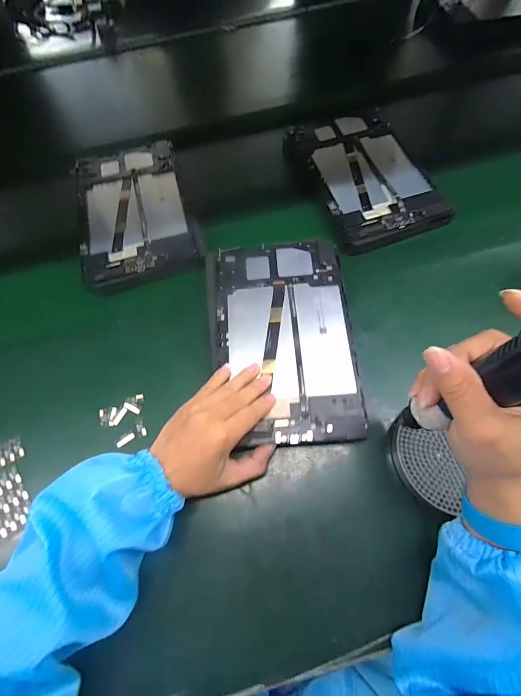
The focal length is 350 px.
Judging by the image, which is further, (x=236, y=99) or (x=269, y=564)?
(x=236, y=99)

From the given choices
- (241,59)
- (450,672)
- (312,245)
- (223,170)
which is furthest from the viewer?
(241,59)

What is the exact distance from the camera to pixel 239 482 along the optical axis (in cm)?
32.4

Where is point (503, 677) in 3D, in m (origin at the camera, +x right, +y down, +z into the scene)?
(0.174, 0.234, 0.249)

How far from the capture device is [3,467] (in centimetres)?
37.1

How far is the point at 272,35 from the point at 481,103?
0.624m

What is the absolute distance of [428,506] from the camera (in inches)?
13.08

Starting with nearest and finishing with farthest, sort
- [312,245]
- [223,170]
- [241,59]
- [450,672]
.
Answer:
[450,672] → [312,245] → [223,170] → [241,59]

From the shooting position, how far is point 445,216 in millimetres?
457

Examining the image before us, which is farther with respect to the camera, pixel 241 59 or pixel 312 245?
pixel 241 59

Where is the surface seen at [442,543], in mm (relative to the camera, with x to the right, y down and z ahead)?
(147, 157, 281)

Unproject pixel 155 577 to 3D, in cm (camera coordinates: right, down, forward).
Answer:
(-9.8, 21.4, 32.6)

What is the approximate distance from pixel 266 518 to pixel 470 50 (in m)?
0.910

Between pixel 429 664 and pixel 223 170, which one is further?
pixel 223 170

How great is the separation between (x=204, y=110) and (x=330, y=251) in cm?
101.8

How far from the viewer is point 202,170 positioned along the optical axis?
0.628 m

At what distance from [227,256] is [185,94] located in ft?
3.281

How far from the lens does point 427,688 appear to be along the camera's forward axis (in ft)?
0.935

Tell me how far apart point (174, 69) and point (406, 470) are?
128.4 centimetres

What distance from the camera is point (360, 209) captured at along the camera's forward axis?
0.468 metres

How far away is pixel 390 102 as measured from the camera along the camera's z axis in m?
0.773

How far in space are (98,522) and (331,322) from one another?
0.291 metres

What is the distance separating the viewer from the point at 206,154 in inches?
24.69
